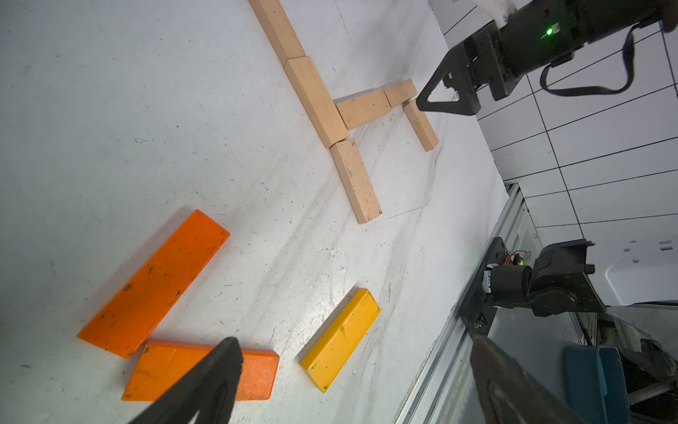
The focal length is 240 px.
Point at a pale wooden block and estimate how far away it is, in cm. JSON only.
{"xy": [344, 152], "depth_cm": 26.3}
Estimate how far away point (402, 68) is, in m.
0.38
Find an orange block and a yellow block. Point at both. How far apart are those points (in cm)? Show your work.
Orange block: at (118, 329), depth ≈ 13.9 cm
Yellow block: at (323, 363), depth ≈ 20.8 cm
Offset in the image plane ≈ 12.7 cm
Depth offset = 20.8 − 13.9 = 6.9 cm
Total distance = √(offset in the image plane² + depth offset²) = √(12.7² + 6.9²) = 14.5 cm
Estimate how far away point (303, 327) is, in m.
0.22
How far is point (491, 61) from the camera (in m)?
0.23
